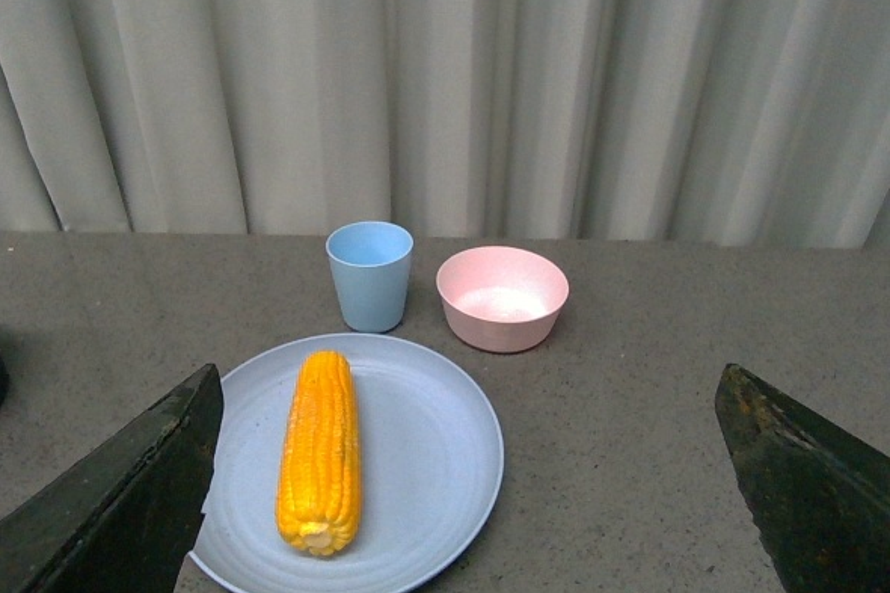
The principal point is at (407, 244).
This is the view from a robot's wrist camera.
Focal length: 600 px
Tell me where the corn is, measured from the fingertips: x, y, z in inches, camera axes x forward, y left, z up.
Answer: (9.8, 2.4, -4.8)
